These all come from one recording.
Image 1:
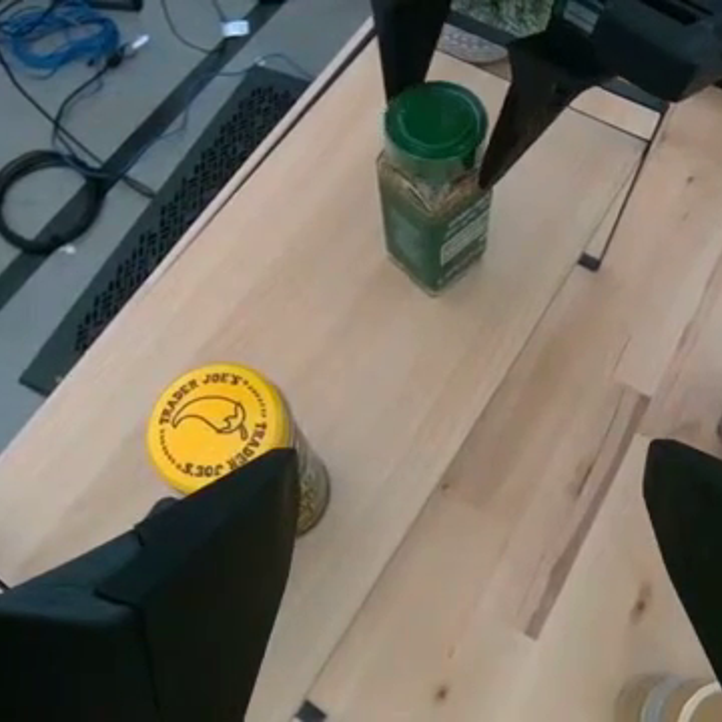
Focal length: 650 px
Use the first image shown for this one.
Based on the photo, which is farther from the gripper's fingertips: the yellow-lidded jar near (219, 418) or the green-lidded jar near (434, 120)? The green-lidded jar
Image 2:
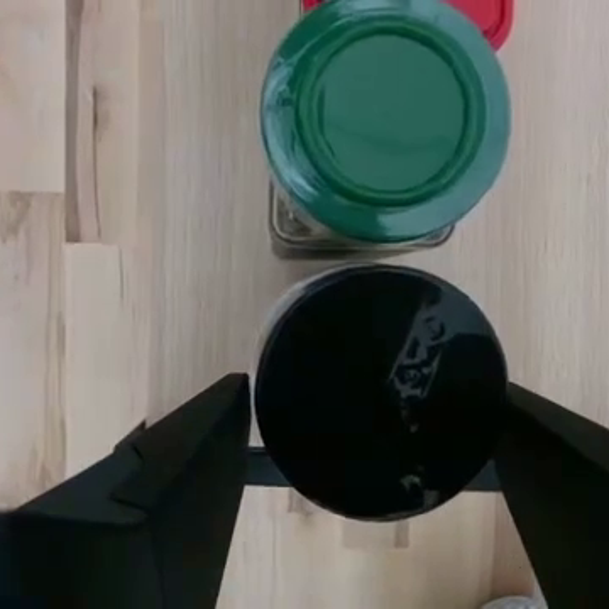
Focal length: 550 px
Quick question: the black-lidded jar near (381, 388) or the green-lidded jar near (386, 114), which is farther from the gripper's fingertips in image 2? The green-lidded jar
